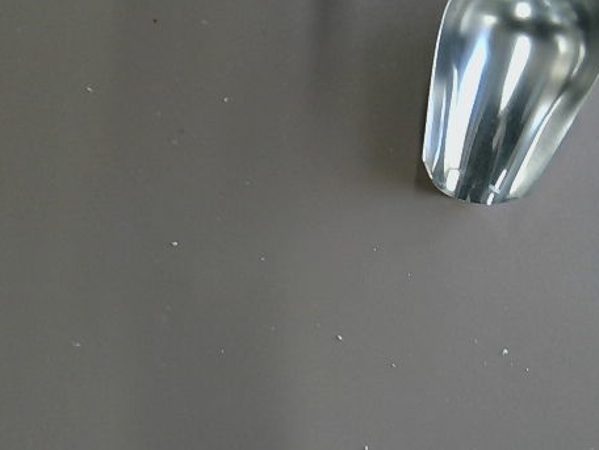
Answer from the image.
Prompt: how far away is point (392, 386) from the camera in this shot
In inches, please. Tell me briefly.
Response: Roughly 14.7 inches from the viewpoint.

Prompt: Tell me the distance from the camera to point (311, 208). In inches, please. Tell me briefly.
Response: Depth: 15.0 inches.

Prompt: Could you tell me how far apart point (392, 386) and point (338, 157) really are? In inches, please. Tell me briefly.
Response: It's about 5.7 inches.

Prompt: What depth would a depth sensor at the camera report for point (444, 36)? In inches, please. Tell me briefly.
Response: 13.5 inches from the camera.

Prompt: Can you tell how far point (338, 157) is from the camera? In inches, please. Tell me briefly.
Response: The camera is 15.0 inches from point (338, 157).

Prompt: Please report the distance between the lens and point (50, 167). In inches, please. Tell me briefly.
Response: The camera is 15.4 inches from point (50, 167).

Prompt: Please report the distance between the lens and point (225, 186). In inches, please. Tell me briefly.
Response: 15.1 inches from the camera.

